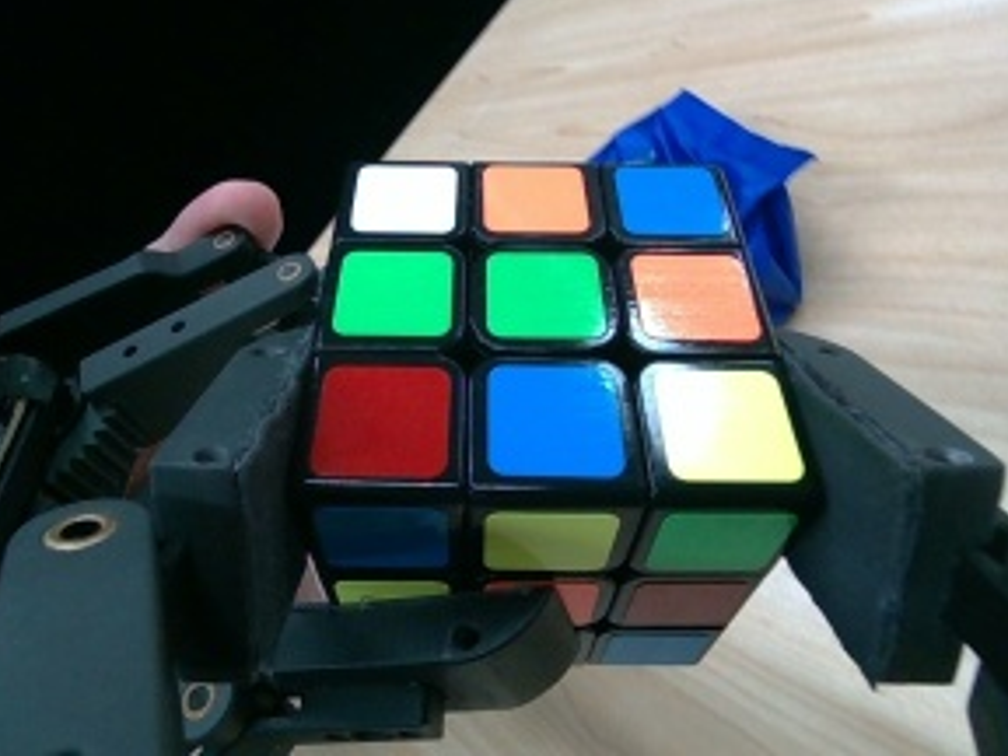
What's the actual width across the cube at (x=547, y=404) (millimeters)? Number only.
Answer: 52
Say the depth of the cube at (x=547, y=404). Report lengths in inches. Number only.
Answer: 3.2
